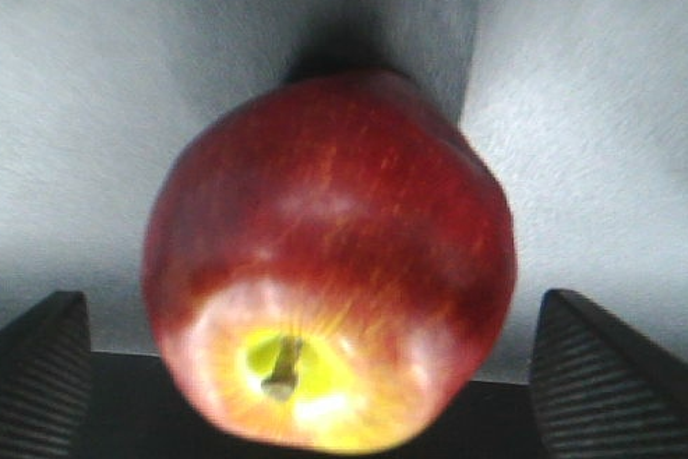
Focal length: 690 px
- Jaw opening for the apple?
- 73 mm.
